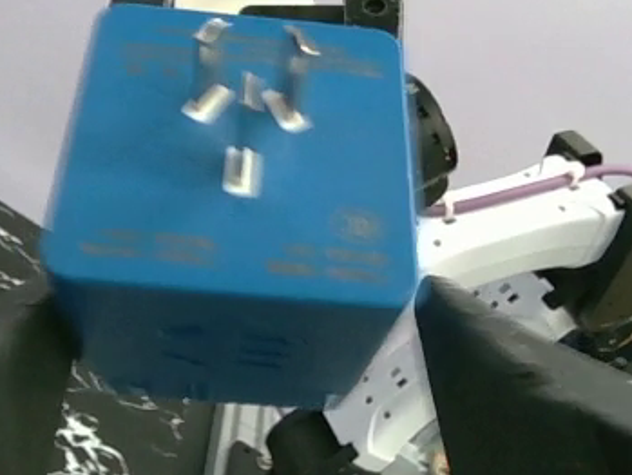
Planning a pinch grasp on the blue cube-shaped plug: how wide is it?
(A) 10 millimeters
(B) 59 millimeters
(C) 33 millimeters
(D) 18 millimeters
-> (B)
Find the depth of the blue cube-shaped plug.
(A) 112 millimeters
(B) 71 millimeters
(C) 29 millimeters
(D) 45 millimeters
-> (A)
